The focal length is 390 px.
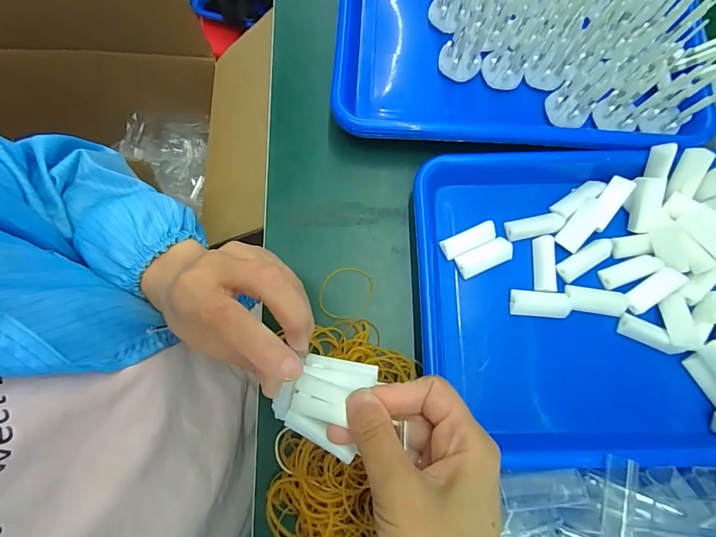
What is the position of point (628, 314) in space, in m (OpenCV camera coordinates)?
(0.223, 0.038, 0.318)

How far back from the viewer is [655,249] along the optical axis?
32.5cm

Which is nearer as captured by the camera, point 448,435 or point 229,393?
point 448,435

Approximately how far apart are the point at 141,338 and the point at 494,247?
10.92 inches

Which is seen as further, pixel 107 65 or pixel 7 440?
pixel 107 65

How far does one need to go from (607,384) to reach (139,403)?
0.346 meters

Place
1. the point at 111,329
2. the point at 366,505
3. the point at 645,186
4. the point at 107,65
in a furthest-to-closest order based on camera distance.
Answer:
the point at 107,65 > the point at 645,186 > the point at 366,505 > the point at 111,329

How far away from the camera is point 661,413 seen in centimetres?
30.7

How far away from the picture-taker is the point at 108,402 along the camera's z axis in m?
0.216

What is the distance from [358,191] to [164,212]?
0.163 m

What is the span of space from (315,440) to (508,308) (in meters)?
0.193

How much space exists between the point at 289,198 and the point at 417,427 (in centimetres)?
22.4

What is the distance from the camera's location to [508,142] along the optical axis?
0.333 m

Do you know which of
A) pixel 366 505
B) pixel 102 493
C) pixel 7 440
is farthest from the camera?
pixel 366 505

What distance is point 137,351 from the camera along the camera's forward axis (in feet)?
0.795

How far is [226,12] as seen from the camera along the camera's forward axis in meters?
0.680

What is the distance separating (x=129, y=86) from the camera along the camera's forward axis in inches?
28.00

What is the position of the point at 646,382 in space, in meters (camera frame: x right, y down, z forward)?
(0.234, 0.093, 0.314)

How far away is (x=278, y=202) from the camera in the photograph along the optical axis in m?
0.347

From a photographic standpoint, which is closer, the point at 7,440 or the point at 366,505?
the point at 7,440

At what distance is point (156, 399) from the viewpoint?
0.245 m

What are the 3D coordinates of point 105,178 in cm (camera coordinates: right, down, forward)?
(-21.9, -7.8, 33.5)

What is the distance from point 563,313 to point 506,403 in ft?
0.288
